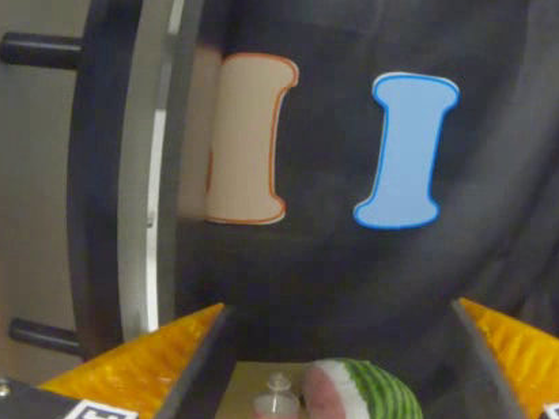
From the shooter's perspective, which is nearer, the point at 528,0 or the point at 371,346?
the point at 528,0

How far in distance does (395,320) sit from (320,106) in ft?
1.662

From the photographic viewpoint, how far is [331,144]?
0.714 metres

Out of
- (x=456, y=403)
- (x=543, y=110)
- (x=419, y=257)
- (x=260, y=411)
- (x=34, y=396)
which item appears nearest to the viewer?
(x=34, y=396)

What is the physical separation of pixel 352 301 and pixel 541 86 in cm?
58.5

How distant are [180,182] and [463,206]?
0.590 m

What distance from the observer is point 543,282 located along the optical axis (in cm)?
83.1

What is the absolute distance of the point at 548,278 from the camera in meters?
0.823

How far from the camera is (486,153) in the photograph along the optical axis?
2.354ft

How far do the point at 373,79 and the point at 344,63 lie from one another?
57 mm

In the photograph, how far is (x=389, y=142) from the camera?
71.0 centimetres

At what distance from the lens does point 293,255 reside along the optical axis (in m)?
0.782

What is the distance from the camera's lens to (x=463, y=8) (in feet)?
2.066

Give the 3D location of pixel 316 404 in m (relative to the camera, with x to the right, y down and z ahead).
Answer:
(0.048, 0.373, 0.662)

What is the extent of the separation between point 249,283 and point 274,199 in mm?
192

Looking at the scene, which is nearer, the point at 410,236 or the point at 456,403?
the point at 410,236

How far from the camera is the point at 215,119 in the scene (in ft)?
2.206

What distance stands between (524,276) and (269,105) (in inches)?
25.57

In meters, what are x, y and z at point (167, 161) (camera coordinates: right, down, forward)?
(-0.081, -0.037, 0.308)

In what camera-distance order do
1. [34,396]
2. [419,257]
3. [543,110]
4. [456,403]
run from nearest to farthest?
[34,396], [543,110], [419,257], [456,403]

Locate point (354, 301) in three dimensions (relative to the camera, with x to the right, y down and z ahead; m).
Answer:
(0.141, 0.208, 0.833)

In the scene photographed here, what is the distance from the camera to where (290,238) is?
771 mm

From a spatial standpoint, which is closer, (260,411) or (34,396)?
(34,396)
